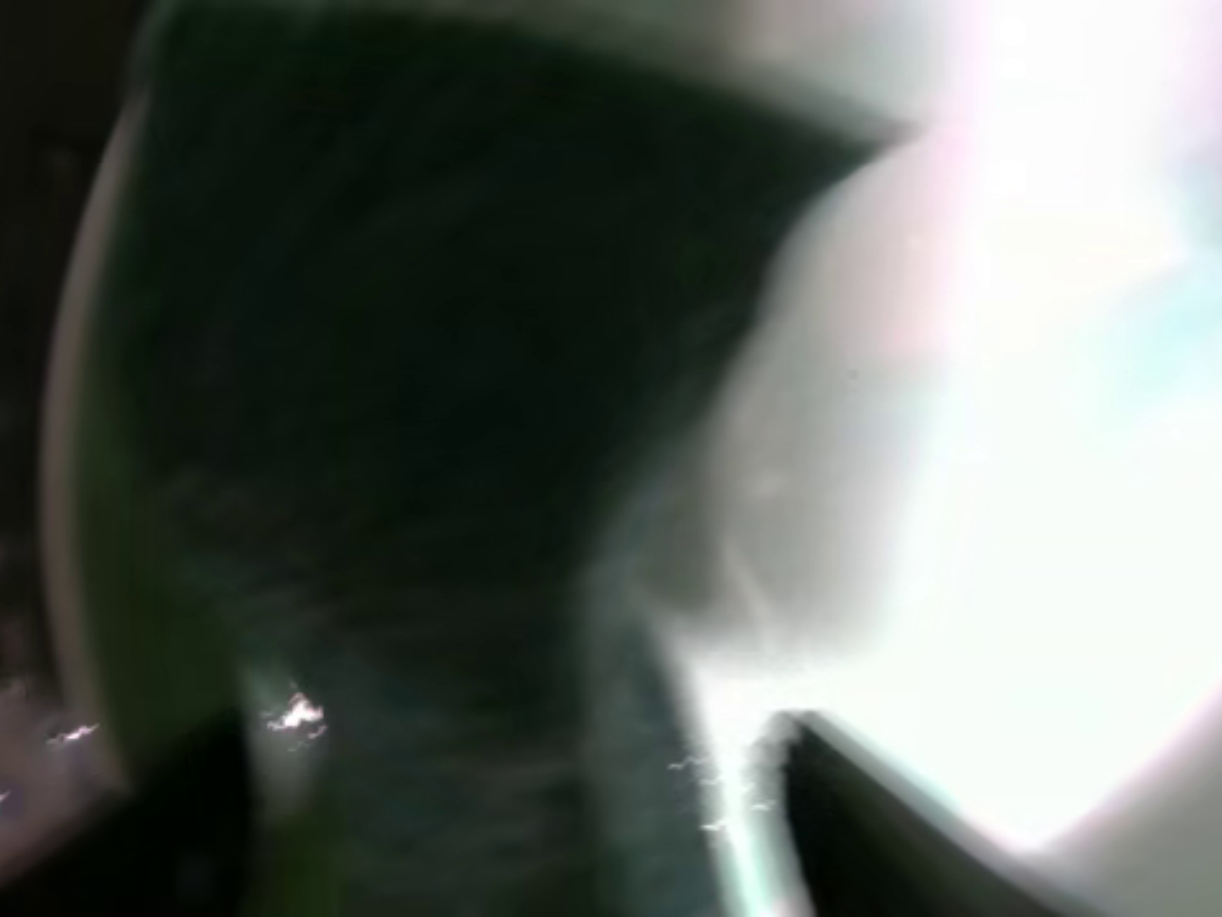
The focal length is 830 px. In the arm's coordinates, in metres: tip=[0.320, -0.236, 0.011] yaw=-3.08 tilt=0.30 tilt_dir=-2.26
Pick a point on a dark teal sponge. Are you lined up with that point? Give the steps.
Dark teal sponge: at (436, 457)
Spot straight below the gripper: (488, 696)
Gap right in the picture: about -0.006 m
Gap up in the picture: about 0.032 m
Picture right, in the arm's axes = (cos(yaw), sin(yaw)) = (cos(-3.08), sin(-3.08)) = (-0.998, -0.062)
Picture up, in the arm's axes = (-sin(yaw), cos(yaw)) = (0.062, -0.998)
Move = gap right * picture right + gap up * picture up = -0.006 * (-0.998, -0.062) + 0.032 * (0.062, -0.998) = (0.008, -0.032) m
New position = tip + move = (0.320, -0.236) + (0.008, -0.032) = (0.328, -0.268) m
Distance to move = sqrt(0.008^2 + (-0.032)^2) = 0.033 m
Lined up (within 0.02 m)? 0.033 >= 0.02, so no
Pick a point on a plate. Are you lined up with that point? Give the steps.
Plate: at (1073, 380)
Spot straight below the gripper: (488, 696)
Gap right in the picture: about 0.084 m
Gap up in the picture: about 0.041 m
Picture right, in the arm's axes = (cos(yaw), sin(yaw)) = (cos(-3.08), sin(-3.08)) = (-0.998, -0.062)
Picture up, in the arm's axes = (-sin(yaw), cos(yaw)) = (0.062, -0.998)
Move = gap right * picture right + gap up * picture up = 0.084 * (-0.998, -0.062) + 0.041 * (0.062, -0.998) = (-0.081, -0.046) m
New position = tip + move = (0.320, -0.236) + (-0.081, -0.046) = (0.239, -0.282) m
Distance to move = sqrt((-0.081)^2 + (-0.046)^2) = 0.093 m
Lined up (within 0.02 m)? 0.093 >= 0.02, so no
